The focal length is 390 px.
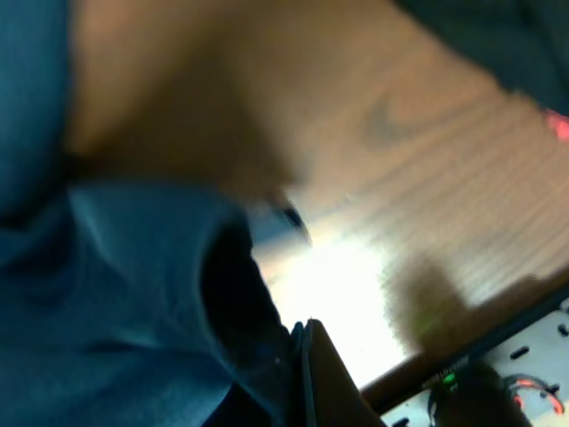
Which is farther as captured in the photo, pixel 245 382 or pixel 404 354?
pixel 404 354

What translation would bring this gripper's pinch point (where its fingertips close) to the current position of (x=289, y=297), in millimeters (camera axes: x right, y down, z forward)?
(4, 37, 236)

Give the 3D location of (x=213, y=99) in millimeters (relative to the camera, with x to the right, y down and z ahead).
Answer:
(-56, -91, 305)

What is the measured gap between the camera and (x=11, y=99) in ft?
0.988

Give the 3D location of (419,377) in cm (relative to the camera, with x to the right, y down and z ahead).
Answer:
(11.7, 14.3, 33.1)

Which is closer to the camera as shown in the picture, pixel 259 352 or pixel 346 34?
pixel 259 352

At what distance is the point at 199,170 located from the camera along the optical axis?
31.9cm

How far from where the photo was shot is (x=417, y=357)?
327 millimetres

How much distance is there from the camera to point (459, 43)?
264 millimetres

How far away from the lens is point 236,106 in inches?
11.98

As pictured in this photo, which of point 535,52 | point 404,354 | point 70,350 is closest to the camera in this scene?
point 535,52

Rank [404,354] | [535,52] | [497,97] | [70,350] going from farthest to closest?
[404,354] > [70,350] > [497,97] > [535,52]

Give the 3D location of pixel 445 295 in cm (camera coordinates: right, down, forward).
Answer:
(13.2, 6.8, 31.3)

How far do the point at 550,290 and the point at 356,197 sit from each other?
172mm

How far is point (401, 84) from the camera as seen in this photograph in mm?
284

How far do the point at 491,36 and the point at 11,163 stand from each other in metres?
0.373

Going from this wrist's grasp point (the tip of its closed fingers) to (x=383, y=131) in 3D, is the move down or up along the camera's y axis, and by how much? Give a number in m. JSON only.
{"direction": "up", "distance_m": 0.097}

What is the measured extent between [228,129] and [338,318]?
0.183m

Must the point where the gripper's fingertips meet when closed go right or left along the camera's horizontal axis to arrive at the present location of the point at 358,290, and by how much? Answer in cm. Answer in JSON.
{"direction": "right", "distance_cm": 6.1}

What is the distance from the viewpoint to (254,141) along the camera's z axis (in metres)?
0.308

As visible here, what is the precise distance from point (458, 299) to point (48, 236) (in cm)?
33.9

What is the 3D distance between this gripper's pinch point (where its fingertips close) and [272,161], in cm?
22.8

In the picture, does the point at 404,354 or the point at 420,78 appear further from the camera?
the point at 404,354

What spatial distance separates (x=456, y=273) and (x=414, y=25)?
0.632 feet

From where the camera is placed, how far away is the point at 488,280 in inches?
12.03

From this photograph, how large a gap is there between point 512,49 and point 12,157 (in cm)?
38.2

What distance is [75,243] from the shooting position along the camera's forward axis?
30.7 centimetres
